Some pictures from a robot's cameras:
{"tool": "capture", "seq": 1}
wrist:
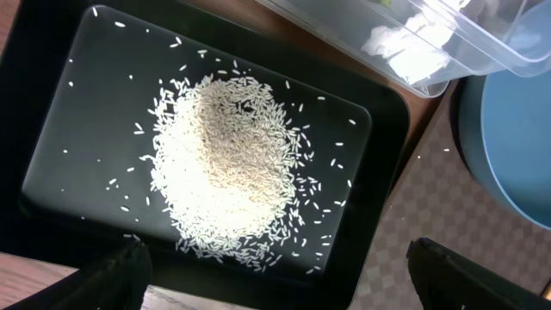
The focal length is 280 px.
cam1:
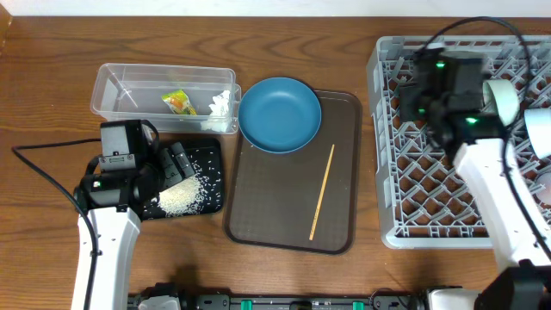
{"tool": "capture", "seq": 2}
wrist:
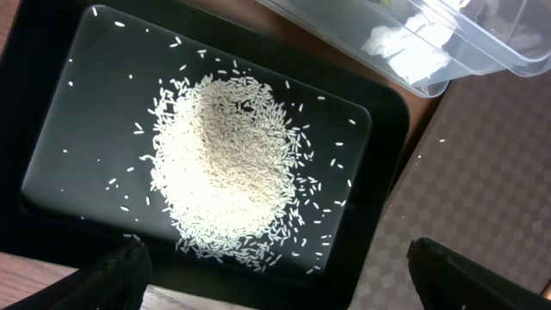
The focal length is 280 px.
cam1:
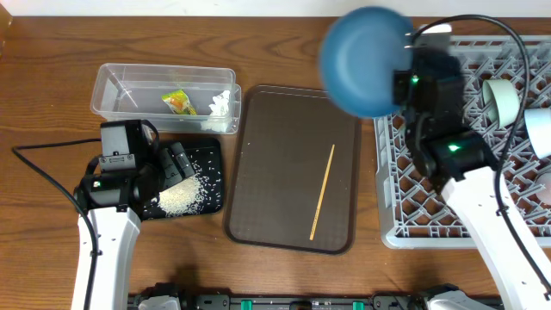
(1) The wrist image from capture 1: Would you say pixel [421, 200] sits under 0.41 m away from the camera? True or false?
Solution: true
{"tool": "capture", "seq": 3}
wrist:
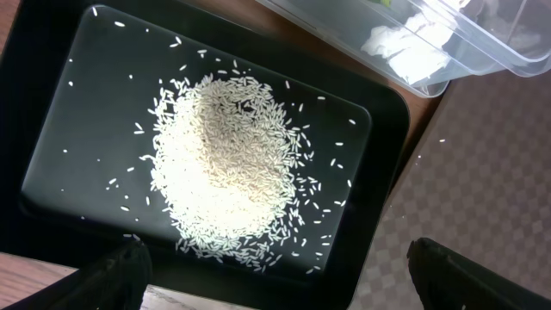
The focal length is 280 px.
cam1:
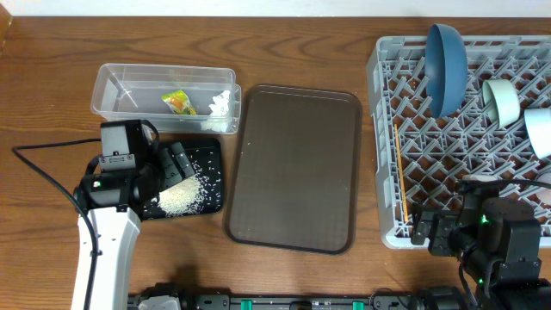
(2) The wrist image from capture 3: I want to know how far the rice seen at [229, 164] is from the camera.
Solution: 0.229 m
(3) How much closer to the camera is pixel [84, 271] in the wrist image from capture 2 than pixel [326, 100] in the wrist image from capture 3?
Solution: 0.175 m
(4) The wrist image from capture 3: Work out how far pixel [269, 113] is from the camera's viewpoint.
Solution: 0.235 m
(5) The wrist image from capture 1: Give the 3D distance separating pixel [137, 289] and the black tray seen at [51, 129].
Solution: 0.182 m
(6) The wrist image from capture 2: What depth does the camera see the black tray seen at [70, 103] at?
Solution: 0.207 m
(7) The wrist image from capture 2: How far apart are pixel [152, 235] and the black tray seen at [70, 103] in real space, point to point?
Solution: 0.118 m
